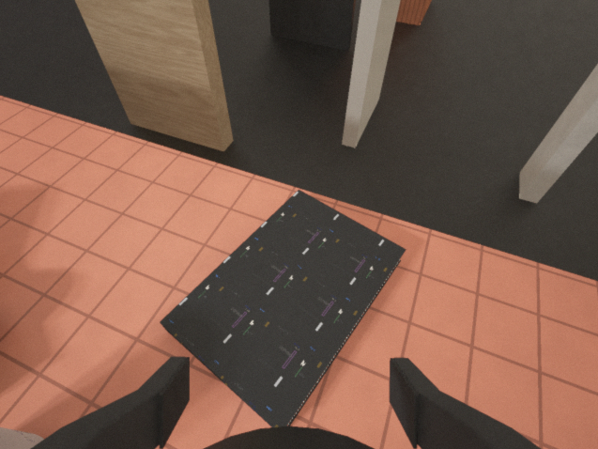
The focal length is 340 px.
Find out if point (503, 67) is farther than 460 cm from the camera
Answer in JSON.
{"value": false}
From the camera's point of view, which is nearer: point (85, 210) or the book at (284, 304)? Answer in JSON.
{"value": "book at (284, 304)"}
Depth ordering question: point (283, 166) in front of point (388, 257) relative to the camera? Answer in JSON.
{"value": false}
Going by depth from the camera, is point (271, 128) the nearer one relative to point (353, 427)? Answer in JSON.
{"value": false}
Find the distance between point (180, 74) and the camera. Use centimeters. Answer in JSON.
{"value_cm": 130.1}
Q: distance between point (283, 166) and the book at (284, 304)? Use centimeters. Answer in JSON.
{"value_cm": 123.3}
